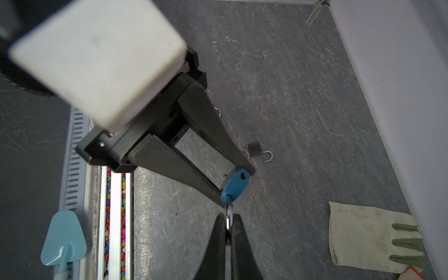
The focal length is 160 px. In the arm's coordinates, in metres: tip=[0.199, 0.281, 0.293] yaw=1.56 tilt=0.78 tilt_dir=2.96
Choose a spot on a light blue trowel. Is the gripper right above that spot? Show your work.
Light blue trowel: pixel (63, 237)
Spot straight below the gripper: (224, 224)
Gap right in the image: about -0.261 m
Gap up in the image: about -0.062 m
Image right, in the arm's axes = (cos(yaw), sin(yaw)) = (cos(1.56), sin(1.56)) = (0.011, 1.000)
Image up, in the arm's axes = (-sin(yaw), cos(yaw)) = (-1.000, 0.011)
Move = gap right * image right + gap up * image up = -0.261 * (0.011, 1.000) + (-0.062) * (-1.000, 0.011) = (0.059, -0.262) m
New position = tip + move = (0.199, 0.281) + (0.059, -0.262) = (0.258, 0.019) m
Length of the move = sqrt(0.059^2 + (-0.262)^2) = 0.269 m
Lined up (within 0.02 m)? 0.269 >= 0.02, so no
